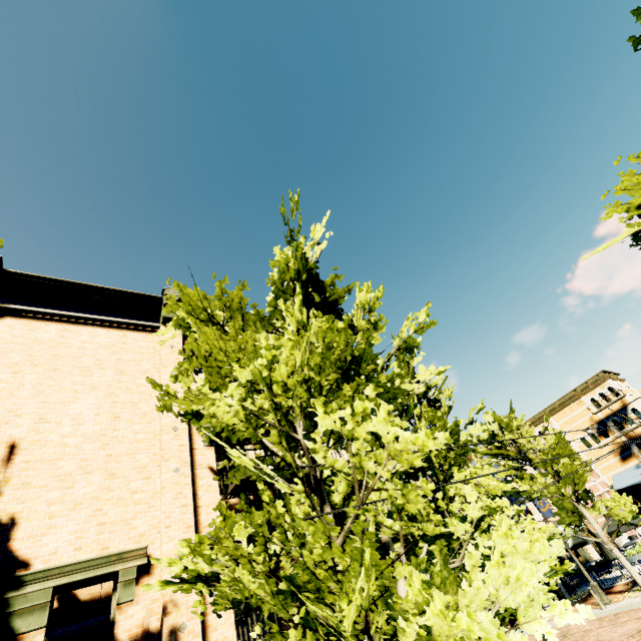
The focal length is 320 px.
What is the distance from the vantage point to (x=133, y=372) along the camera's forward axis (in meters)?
9.60

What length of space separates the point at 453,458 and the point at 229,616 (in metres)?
7.62

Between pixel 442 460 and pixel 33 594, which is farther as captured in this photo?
pixel 442 460

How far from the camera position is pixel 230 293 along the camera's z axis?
641 centimetres

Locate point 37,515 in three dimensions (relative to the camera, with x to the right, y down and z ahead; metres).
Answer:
(-5.62, 3.87, 6.37)

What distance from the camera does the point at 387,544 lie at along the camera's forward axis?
18.1 ft

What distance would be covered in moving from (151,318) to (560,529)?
23730 millimetres

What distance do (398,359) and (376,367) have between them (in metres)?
1.02

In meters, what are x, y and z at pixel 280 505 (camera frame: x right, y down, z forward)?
(-0.69, 3.21, 5.57)

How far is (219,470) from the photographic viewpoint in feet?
28.6

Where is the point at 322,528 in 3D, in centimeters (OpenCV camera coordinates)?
(2, 213, 328)

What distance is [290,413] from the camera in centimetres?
445

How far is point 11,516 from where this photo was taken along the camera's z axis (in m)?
6.18

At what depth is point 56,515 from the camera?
21.3 ft

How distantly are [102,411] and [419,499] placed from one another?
8.36 m

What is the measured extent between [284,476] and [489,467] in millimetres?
19257

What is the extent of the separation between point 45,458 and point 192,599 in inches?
173

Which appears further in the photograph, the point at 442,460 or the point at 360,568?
the point at 442,460

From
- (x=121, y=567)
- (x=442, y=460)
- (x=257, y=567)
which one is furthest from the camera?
(x=442, y=460)

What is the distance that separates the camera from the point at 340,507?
580 cm

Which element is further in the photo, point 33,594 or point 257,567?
point 33,594

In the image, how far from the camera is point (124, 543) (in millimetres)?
6711

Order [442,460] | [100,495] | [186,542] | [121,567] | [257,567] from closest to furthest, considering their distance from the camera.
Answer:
[257,567]
[186,542]
[121,567]
[100,495]
[442,460]
